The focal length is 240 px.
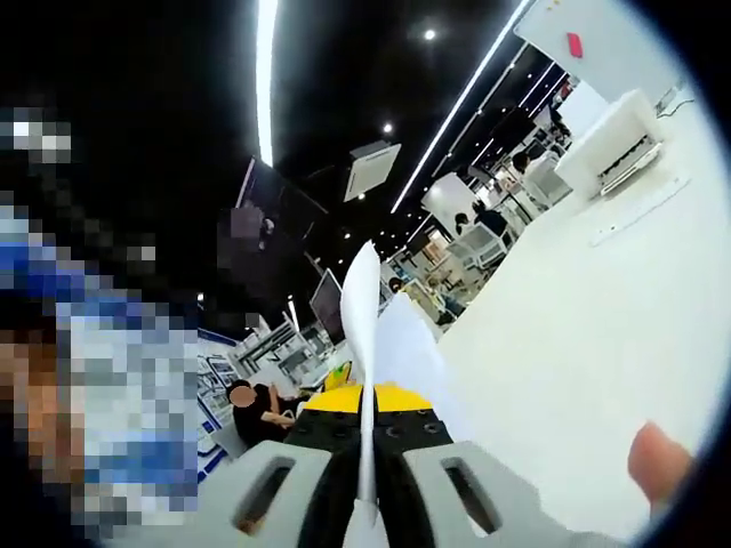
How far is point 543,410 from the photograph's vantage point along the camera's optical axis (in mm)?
163

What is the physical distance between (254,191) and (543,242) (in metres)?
0.996

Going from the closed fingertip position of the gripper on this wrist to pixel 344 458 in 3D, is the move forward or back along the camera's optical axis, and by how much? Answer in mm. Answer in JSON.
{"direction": "back", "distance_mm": 67}

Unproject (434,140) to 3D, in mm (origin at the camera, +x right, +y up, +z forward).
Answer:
(1322, 2678, 4030)

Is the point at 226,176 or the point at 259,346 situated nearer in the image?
the point at 226,176

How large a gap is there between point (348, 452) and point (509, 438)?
209 mm

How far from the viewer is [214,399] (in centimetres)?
224.4

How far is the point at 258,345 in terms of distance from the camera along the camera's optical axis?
4487mm

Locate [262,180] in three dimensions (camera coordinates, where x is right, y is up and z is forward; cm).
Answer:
(-36.9, 34.1, 74.0)

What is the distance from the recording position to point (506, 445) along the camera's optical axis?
0.161 meters

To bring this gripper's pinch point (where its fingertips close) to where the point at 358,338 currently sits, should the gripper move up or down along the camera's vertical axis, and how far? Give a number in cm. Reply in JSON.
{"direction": "up", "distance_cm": 2.1}

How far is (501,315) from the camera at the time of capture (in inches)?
17.91

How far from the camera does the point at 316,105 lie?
6.778ft

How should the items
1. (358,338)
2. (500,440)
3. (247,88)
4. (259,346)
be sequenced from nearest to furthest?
(358,338) < (500,440) < (247,88) < (259,346)

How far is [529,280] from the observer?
47.6 cm

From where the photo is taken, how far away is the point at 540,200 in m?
1.934

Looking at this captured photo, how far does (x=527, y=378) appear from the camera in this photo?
0.229m

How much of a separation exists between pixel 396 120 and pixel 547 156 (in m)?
2.304

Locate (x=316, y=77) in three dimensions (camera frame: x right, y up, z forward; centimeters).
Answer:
(-49.5, 198.6, 172.0)

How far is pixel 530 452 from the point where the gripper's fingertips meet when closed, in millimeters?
165

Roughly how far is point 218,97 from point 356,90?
62.62 inches

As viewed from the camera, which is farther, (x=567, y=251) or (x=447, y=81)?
(x=447, y=81)

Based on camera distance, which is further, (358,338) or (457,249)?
(457,249)

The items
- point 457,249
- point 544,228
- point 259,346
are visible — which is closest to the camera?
point 544,228

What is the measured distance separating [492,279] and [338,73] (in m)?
2.493

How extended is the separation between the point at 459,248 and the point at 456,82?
2886 millimetres

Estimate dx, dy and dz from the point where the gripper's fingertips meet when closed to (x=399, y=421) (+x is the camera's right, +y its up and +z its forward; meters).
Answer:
(0.000, 0.003, -0.053)
